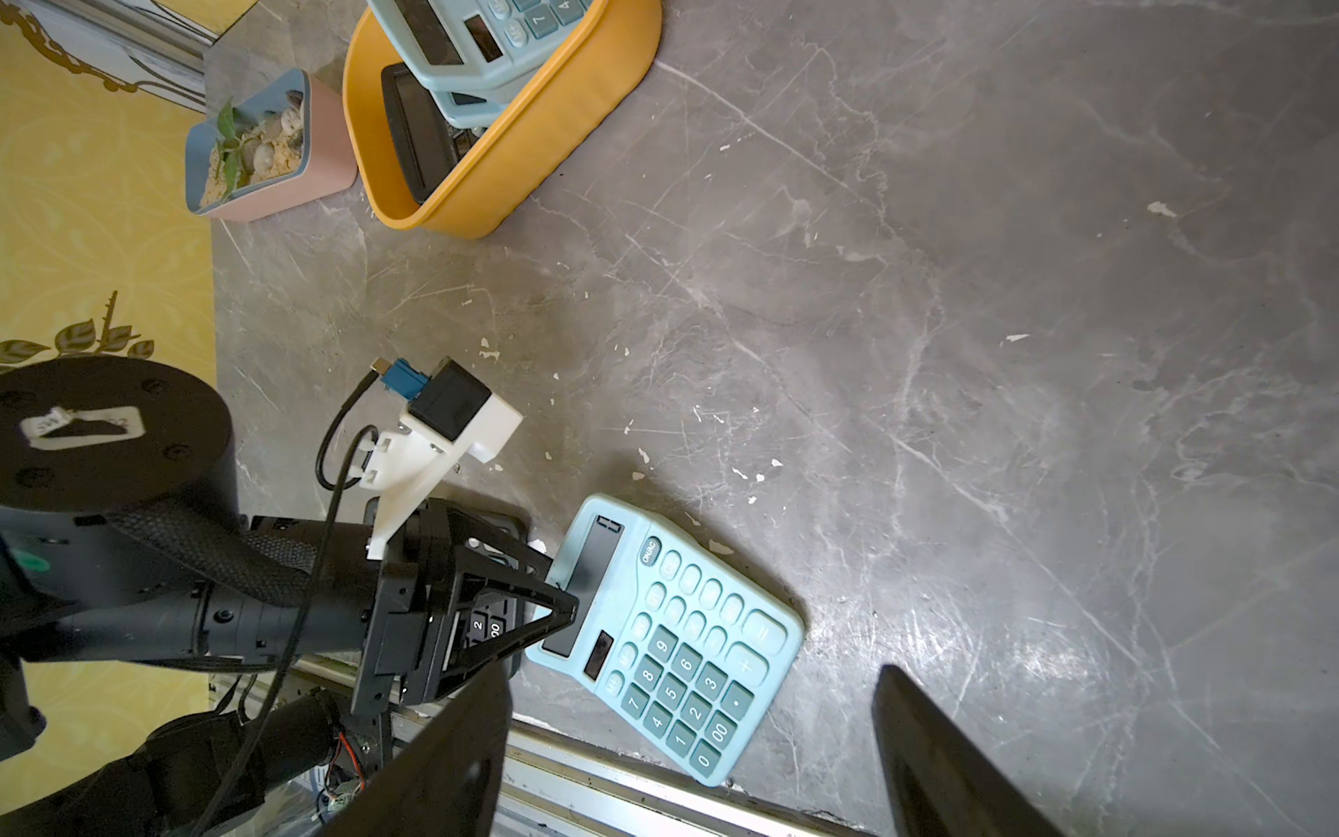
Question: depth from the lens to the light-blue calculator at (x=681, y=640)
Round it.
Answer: 28 cm

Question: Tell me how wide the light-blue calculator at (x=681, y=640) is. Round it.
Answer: 15 cm

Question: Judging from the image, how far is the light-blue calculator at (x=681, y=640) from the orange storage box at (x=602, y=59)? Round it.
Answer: 33 cm

